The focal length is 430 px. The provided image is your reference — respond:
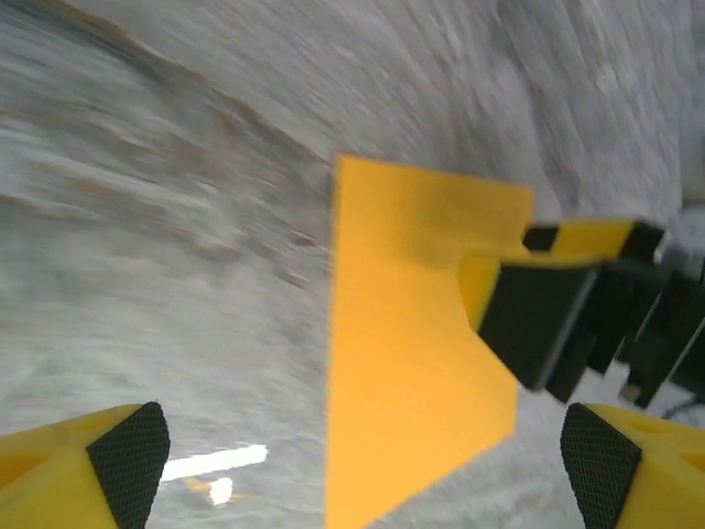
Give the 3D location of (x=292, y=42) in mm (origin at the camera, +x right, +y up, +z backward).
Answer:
(-26, 89, -172)

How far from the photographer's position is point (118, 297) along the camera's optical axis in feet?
0.451

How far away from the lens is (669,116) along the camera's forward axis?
1.851 ft

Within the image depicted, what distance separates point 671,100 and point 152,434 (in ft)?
2.322

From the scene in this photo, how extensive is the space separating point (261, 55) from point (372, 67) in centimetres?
6.0

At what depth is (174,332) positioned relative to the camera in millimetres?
151

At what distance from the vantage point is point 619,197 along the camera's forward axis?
1.510 feet

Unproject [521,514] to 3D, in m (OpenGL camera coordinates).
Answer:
(0.140, -0.213, -0.367)

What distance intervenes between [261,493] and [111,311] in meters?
0.101

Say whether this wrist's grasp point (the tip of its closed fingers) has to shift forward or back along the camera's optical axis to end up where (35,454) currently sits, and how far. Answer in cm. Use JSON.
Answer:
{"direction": "back", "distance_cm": 2.4}

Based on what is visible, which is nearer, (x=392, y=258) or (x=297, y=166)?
(x=297, y=166)

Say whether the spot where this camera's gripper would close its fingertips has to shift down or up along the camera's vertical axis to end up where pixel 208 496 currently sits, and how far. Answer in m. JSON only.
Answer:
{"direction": "down", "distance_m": 0.054}

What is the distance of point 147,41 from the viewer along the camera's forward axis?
136 millimetres

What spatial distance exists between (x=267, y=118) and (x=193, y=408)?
113 mm

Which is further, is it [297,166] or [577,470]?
[297,166]

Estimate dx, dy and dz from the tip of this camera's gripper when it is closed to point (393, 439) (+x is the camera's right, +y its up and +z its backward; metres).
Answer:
(0.019, -0.061, -0.146)

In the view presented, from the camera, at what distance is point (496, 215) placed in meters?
0.290

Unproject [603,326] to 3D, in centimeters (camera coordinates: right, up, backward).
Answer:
(9.8, -2.5, -17.2)

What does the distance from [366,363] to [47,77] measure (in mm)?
168

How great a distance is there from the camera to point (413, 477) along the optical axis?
10.06 inches

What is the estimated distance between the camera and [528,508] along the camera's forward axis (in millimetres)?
375

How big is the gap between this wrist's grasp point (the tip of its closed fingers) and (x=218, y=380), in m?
0.090

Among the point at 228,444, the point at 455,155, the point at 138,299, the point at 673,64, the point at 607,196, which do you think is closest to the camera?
the point at 138,299

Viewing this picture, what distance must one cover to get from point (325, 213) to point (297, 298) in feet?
0.128

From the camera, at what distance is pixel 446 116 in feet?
0.798

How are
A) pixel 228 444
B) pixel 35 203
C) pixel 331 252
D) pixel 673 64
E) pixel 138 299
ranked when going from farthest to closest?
pixel 673 64 → pixel 331 252 → pixel 228 444 → pixel 138 299 → pixel 35 203

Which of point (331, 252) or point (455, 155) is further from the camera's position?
point (455, 155)
